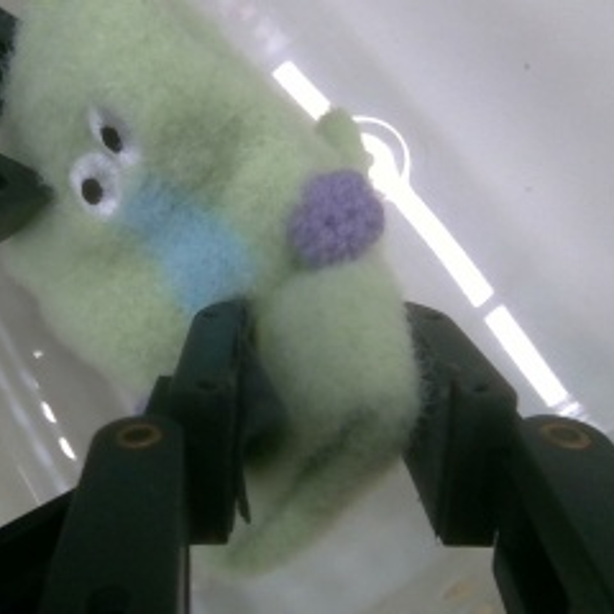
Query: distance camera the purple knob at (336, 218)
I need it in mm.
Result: around 95 millimetres
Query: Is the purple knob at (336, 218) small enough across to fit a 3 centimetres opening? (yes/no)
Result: yes
